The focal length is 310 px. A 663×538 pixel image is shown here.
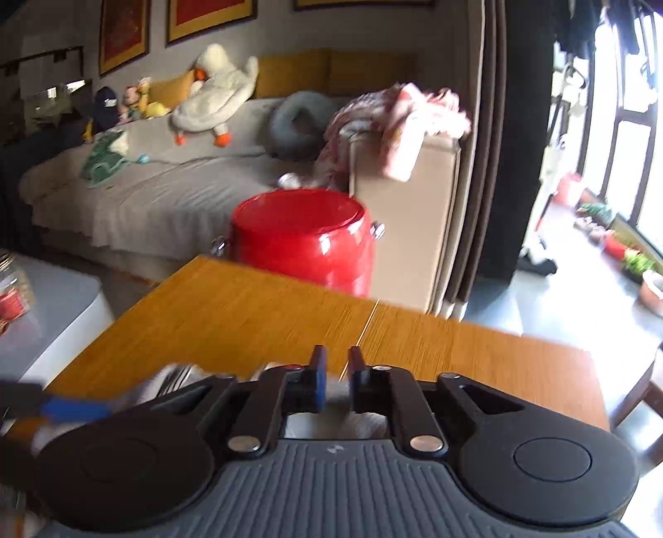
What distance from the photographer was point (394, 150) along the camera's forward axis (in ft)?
1.882

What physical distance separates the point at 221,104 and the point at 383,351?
4.856 ft

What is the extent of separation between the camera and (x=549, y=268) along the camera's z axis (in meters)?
1.351

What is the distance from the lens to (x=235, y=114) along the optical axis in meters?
1.294

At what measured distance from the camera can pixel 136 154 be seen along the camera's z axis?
1.581 m

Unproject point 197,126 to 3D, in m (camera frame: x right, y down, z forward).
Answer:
(-0.695, -0.783, 1.315)

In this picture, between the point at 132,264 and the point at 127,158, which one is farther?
the point at 127,158

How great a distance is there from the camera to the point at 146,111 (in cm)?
147.3

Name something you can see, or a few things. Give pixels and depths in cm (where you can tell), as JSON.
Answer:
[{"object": "chair", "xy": [638, 397]}, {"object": "glossy red drum", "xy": [303, 240], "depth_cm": 43.1}, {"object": "grey sofa", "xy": [145, 186], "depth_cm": 106.6}]

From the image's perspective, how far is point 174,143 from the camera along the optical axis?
145.8cm

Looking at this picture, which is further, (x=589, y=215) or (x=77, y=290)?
(x=589, y=215)

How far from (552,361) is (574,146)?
3.896m

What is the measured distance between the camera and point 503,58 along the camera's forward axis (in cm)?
57.6

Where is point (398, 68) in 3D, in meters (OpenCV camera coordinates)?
(0.288, -0.962, 1.139)

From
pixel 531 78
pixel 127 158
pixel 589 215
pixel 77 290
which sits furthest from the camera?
pixel 589 215

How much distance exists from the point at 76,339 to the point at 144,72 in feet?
6.774

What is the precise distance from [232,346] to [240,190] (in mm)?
731

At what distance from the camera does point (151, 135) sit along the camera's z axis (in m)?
1.497
